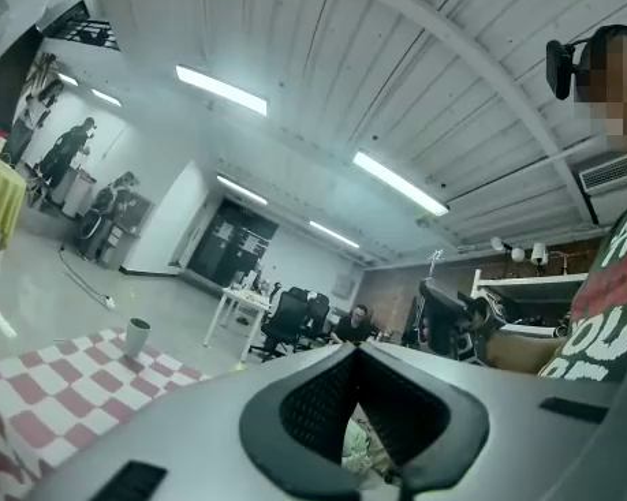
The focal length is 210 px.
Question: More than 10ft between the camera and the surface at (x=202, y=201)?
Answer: yep

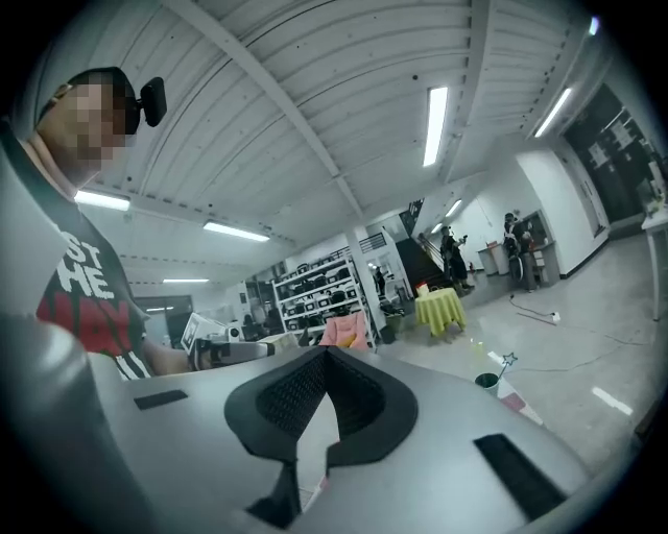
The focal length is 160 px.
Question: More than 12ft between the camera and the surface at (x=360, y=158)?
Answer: nope

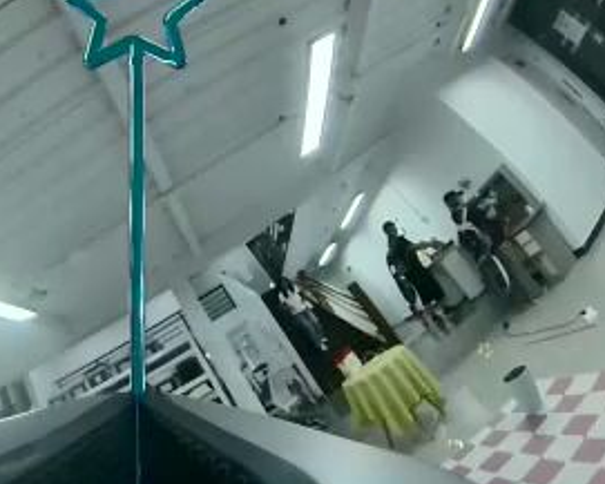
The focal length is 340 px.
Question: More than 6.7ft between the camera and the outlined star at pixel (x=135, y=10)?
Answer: nope

